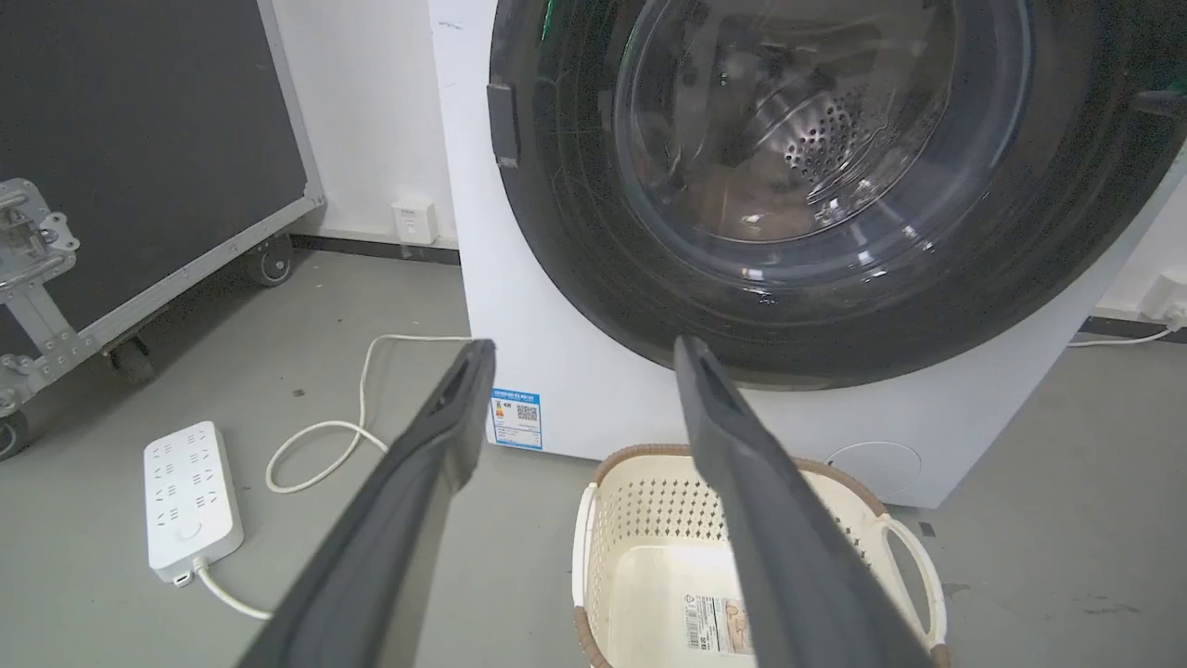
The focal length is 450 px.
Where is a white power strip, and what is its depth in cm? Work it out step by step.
Pixel: (191, 508)
Opposite edges: (147, 514), (233, 494)
Span in the image = √((233 − 147)² + (514 − 494)²) = 88 px
Real span ≈ 10.9 cm
Distance from the camera = focal length × real span / span in the image = 450 × 10.9 / 88 = 55.7 cm
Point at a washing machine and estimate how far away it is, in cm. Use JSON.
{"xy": [838, 184], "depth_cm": 41.5}
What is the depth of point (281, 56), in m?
0.927
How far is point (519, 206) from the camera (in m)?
0.402
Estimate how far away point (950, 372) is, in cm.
45.9
